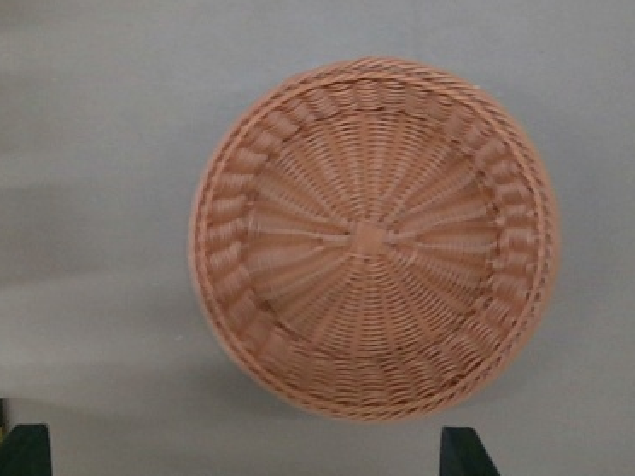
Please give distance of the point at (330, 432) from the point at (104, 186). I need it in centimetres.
Approx. 30 centimetres

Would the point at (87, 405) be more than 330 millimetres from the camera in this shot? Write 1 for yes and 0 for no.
1

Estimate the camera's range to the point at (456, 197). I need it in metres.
Approx. 0.57 metres

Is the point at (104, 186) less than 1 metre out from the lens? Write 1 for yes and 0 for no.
1

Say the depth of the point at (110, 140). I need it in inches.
Approx. 23 inches

